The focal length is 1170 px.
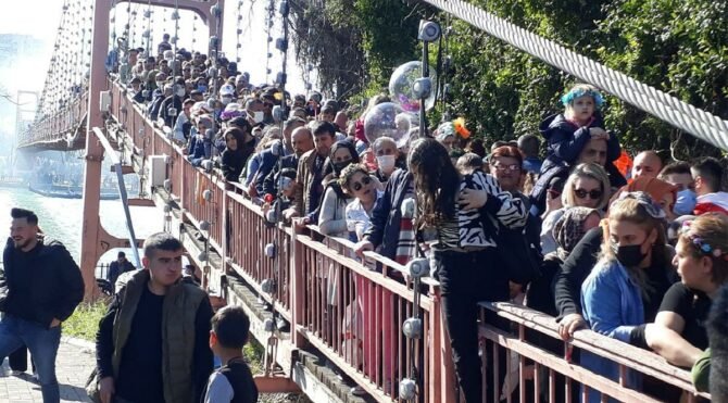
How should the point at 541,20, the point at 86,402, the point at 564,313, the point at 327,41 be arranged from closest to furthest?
the point at 564,313 → the point at 86,402 → the point at 541,20 → the point at 327,41

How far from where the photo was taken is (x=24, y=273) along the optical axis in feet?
27.0

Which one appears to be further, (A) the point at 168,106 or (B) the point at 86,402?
(A) the point at 168,106

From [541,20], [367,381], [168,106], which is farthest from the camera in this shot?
[168,106]

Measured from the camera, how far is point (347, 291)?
260 inches

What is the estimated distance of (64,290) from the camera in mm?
8234

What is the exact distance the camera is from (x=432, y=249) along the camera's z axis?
16.1 ft

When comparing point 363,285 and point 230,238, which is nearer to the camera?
point 363,285

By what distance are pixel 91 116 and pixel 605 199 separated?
70.6 ft

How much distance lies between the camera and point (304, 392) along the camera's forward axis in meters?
7.41

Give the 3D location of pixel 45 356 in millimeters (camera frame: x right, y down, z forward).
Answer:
(-2272, 1107, 8312)

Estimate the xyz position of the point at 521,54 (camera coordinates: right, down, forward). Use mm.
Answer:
(1616, -1509, 12008)

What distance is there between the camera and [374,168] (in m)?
7.01

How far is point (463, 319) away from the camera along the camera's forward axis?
4723mm

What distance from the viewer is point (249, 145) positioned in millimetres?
10609

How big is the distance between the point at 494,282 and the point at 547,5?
266 inches

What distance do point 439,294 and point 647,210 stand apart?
1.21 m

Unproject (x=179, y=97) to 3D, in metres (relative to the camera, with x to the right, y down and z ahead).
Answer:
(-2.57, -1.46, 16.28)

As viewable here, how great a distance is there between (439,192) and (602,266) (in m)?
0.92

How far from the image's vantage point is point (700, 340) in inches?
136

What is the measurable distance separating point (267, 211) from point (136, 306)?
256 cm

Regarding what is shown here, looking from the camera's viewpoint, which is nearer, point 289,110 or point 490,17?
point 490,17

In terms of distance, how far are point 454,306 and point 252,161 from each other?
15.6 ft
